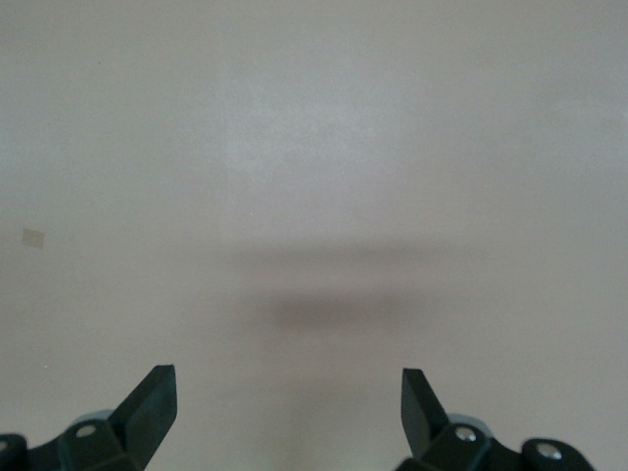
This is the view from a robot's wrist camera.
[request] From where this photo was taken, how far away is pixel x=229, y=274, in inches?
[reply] The depth is 21.6 in.
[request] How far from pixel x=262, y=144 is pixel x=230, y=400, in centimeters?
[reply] Best guess: 38.2 cm.
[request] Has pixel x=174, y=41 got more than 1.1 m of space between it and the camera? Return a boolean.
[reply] false
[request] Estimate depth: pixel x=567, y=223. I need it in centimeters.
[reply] Looks like 53.6 cm.
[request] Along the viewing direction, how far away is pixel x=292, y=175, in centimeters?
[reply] It's roughly 52.8 cm from the lens.
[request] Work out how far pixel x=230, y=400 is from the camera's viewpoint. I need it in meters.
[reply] Roughly 0.578 m from the viewpoint.
